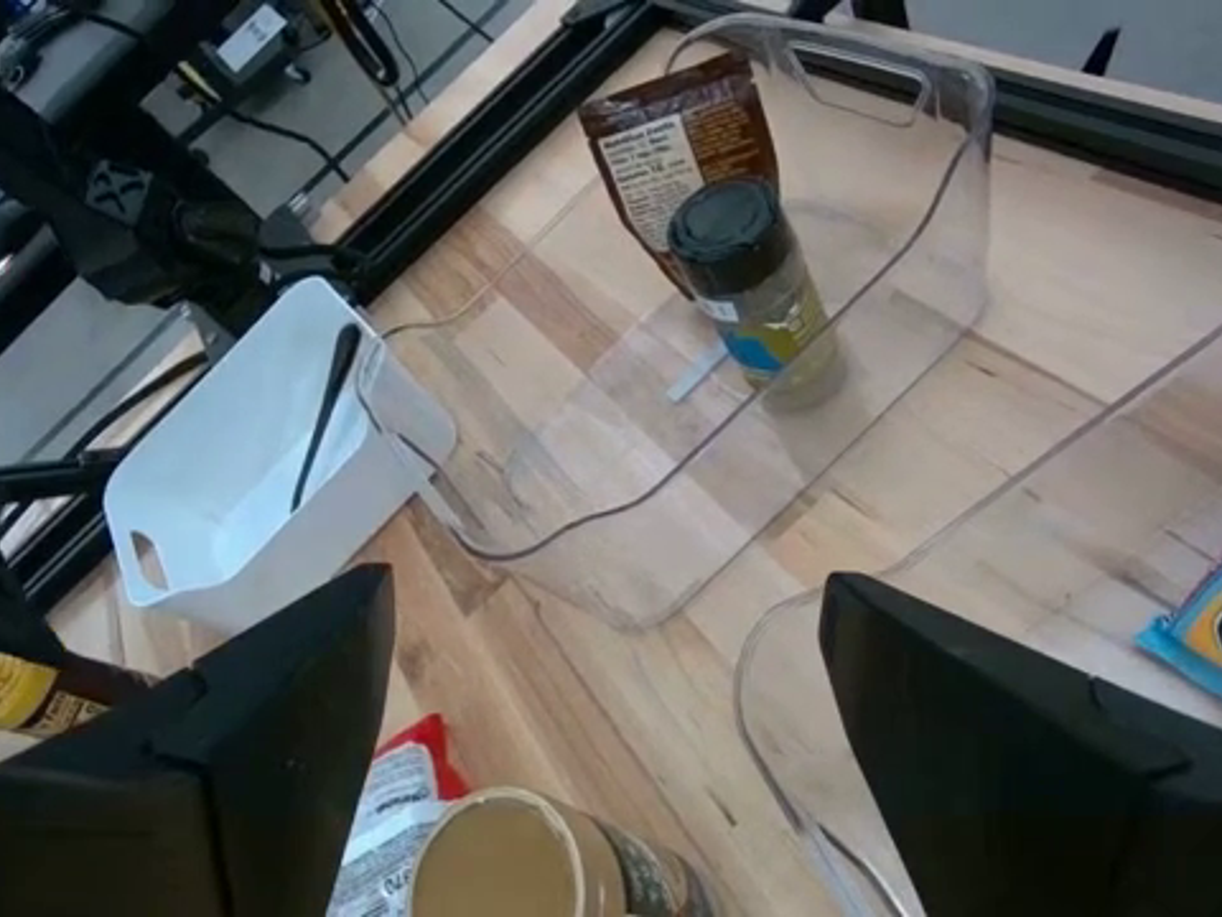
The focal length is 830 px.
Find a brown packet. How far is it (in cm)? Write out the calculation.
Position in the image: (678, 131)
Opposite edges: (618, 207), (774, 152)
Apparent size = √((774 − 618)² + (207 − 152)²) = 165 px
Actual size ≈ 7.5 cm
Distance from the camera = focal length × actual size / apparent size = 830 × 7.5 / 165 = 37.7 cm
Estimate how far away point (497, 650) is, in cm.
40.5
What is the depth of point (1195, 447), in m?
0.292
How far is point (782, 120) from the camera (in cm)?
49.1
